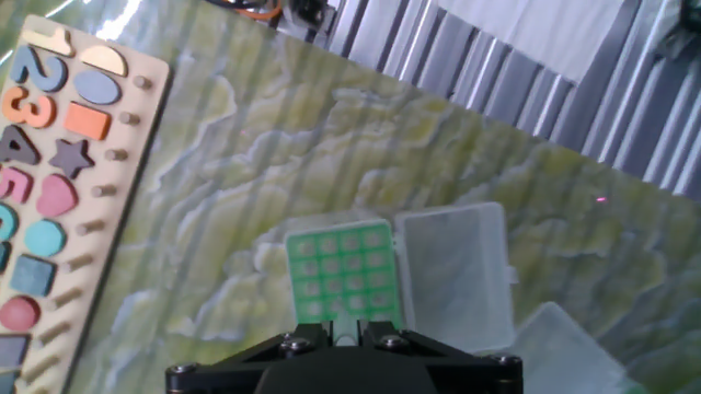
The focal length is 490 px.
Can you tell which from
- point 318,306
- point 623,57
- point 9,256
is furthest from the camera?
point 623,57

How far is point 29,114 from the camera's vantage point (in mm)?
486

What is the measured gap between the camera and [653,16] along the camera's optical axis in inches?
21.32

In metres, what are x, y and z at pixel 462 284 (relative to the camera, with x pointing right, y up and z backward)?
(0.120, -0.101, -0.544)

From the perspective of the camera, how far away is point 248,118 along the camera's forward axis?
51.8 cm

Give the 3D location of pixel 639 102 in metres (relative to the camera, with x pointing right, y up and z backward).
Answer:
(0.315, 0.099, -0.549)

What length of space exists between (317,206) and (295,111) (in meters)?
0.10

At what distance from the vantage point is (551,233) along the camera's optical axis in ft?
1.81

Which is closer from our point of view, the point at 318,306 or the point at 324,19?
the point at 318,306

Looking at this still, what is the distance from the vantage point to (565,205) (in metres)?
0.55

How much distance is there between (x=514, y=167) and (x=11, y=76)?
1.705 ft

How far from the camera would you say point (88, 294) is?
1.679ft

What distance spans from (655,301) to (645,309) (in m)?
0.01

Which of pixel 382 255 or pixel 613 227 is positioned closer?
pixel 382 255

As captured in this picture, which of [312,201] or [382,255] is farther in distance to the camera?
[312,201]

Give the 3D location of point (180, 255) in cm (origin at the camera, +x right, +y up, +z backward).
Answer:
(-18.4, -6.7, -52.5)

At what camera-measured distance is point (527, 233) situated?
54.9cm

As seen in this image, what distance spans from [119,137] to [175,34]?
0.390 ft

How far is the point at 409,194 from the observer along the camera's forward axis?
0.54 m

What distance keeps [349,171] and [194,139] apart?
0.17 metres

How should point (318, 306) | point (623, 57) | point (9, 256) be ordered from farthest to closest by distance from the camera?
point (623, 57) → point (9, 256) → point (318, 306)

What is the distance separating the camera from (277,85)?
51.7 cm

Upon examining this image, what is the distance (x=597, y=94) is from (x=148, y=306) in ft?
1.76
